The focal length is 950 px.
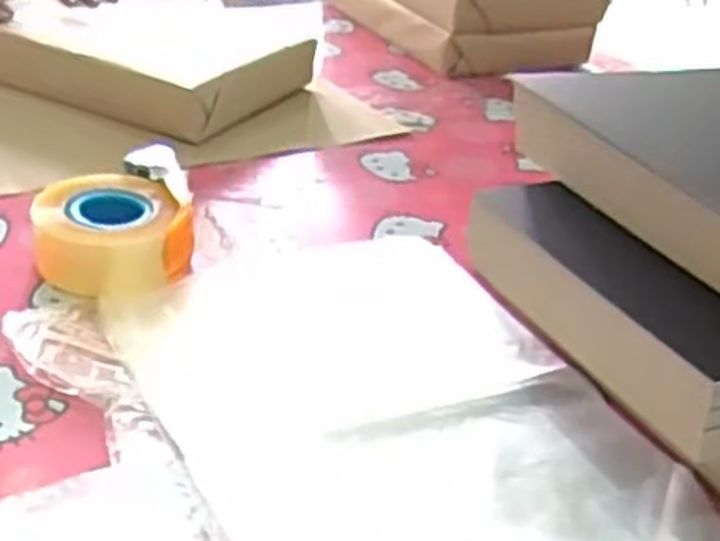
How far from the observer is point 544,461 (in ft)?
2.15

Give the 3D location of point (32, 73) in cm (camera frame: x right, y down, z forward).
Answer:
(-39.7, -23.9, 114.0)

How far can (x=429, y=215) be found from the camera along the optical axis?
96.1 cm

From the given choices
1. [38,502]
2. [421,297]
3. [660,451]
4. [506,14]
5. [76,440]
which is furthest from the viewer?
[506,14]

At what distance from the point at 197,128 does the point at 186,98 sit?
0.03 m

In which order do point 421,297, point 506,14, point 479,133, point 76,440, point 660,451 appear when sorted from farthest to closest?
point 506,14 → point 479,133 → point 421,297 → point 660,451 → point 76,440

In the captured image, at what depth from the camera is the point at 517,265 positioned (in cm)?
72.3

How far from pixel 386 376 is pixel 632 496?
0.19 meters

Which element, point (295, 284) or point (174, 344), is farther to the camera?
point (295, 284)

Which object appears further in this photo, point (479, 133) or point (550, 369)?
point (479, 133)

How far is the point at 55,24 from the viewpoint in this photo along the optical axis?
1.54m

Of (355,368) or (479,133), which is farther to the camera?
(479,133)

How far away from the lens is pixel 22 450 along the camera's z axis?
23.71 inches

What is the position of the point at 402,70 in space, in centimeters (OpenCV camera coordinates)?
(5.7, -27.5, 133.5)

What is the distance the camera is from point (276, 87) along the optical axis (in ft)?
3.82

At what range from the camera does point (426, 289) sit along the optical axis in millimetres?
841

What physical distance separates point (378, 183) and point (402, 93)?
0.921 ft

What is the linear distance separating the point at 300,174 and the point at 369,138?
5.47 inches

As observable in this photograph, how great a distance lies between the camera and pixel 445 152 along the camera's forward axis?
109.5 cm

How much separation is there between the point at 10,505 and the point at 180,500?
8.23 inches

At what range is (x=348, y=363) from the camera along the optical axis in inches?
28.88

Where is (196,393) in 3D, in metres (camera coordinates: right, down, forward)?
(-0.117, 0.088, 0.670)

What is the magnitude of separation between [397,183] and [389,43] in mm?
471
